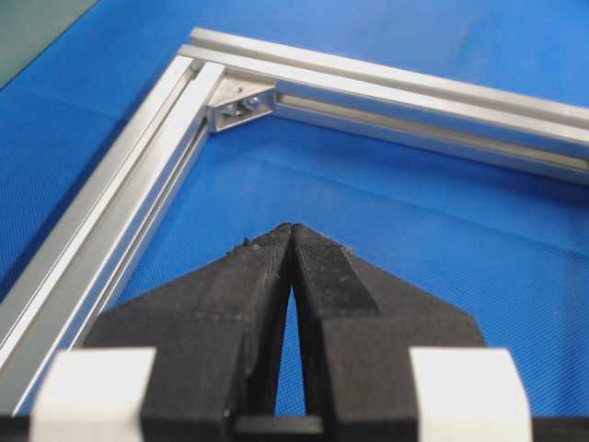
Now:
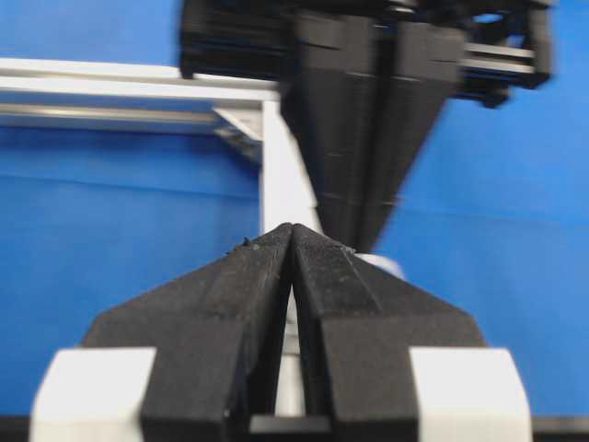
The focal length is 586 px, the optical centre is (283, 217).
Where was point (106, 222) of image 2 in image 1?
[480, 269]
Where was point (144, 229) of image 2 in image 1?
[523, 287]
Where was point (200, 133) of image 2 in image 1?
[576, 182]
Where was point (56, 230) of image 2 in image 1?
[427, 268]
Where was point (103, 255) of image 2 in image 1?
[480, 309]
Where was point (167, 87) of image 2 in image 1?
[558, 125]
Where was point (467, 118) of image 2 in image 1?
out of view
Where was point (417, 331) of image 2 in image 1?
on the gripper
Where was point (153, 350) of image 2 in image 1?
on the gripper
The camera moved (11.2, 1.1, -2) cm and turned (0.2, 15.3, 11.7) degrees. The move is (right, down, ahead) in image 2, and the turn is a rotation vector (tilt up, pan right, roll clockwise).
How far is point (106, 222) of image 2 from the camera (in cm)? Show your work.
Match in image 1: (480, 269)
Lens distortion: small
Corrected for the turn = (480, 269) rotated by (-0.2, -15.3, -11.7) degrees = (324, 245)
Shift in x = 324 − 106 = 218 px
Pixels from centre = 324 − 283 = 41 px
Depth = (focal length × move right − pixels from centre × move ahead) / shift = (586 × 11.2 − 41 × (-2)) / 218 = (6563.2 − (-82)) / 218 = 6645.2 / 218 = 30.5 cm
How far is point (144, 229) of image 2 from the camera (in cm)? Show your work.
Match in image 1: (523, 287)
Lens distortion: small
Corrected for the turn = (523, 287) rotated by (-0.2, -15.3, -11.7) degrees = (364, 253)
Shift in x = 364 − 144 = 220 px
Pixels from centre = 364 − 283 = 81 px
Depth = (focal length × move right − pixels from centre × move ahead) / shift = (586 × 11.2 − 81 × (-2)) / 220 = (6563.2 − (-162)) / 220 = 6725.2 / 220 = 30.6 cm
